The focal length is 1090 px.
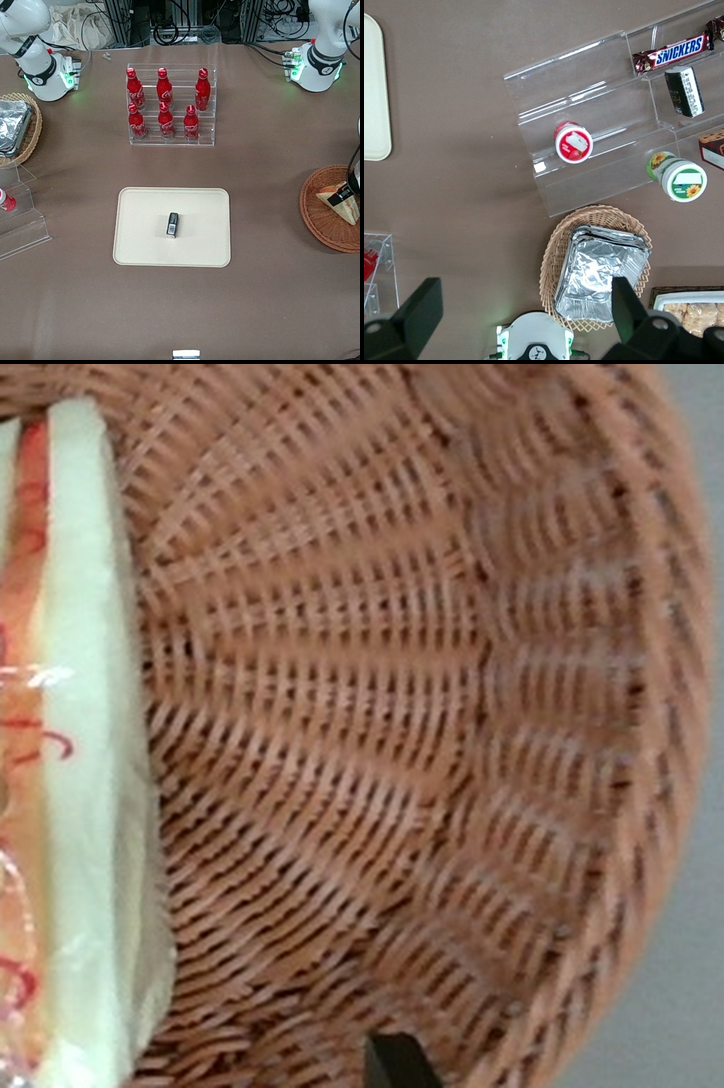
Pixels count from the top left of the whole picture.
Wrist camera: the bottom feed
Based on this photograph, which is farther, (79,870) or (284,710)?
(284,710)

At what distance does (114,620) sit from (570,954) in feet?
0.390

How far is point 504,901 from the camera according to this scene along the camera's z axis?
0.862ft

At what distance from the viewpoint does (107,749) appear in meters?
0.194

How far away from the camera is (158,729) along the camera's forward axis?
0.869ft

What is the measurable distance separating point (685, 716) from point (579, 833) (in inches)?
1.38

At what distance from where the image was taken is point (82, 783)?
18.8cm

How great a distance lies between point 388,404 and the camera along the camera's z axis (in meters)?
0.256

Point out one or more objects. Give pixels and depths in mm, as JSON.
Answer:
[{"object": "sandwich", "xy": [1, 808], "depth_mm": 181}, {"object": "round reddish-brown wicker basket", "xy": [481, 500], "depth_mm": 261}]

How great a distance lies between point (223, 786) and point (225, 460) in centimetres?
8.0

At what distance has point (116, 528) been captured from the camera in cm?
22.8

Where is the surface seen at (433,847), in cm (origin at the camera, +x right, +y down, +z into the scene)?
(1.7, 3.0, 28.4)

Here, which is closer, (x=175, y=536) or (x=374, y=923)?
(x=175, y=536)

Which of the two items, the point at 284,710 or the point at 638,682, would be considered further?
the point at 284,710

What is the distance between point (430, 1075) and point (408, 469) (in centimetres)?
16.0

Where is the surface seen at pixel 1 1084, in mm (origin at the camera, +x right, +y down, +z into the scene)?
(-55, 55, 165)

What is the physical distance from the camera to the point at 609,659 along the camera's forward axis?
0.241 metres

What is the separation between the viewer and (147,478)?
25.1 centimetres
